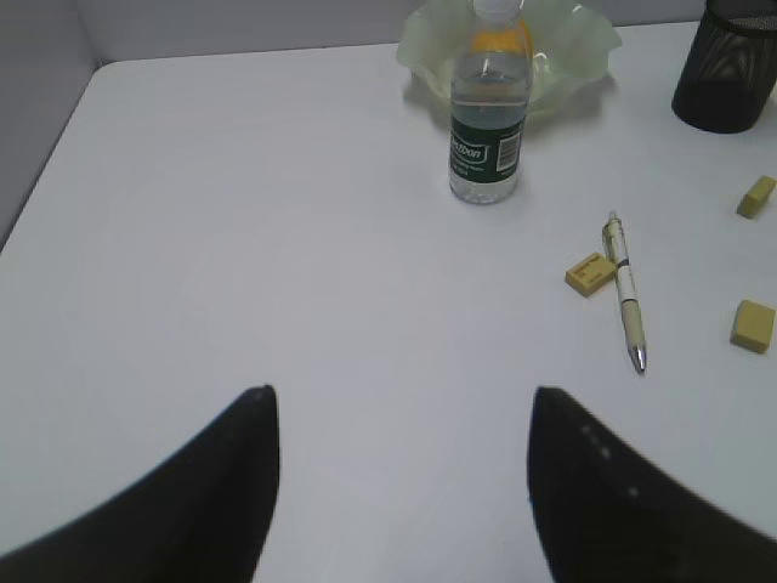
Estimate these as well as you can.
Prompt: If you rotated this photo by 180 degrees, would the eraser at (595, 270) be the higher of the two, compared with the bottle at (492, 72)?
Response: yes

Prompt: Measuring the eraser's sideways offset from the gripper along the camera's right-to-left axis, is it positive or negative?
Response: negative

Prompt: Were the eraser dragged directly toward the gripper, would it drift left or right in this view?
Response: left

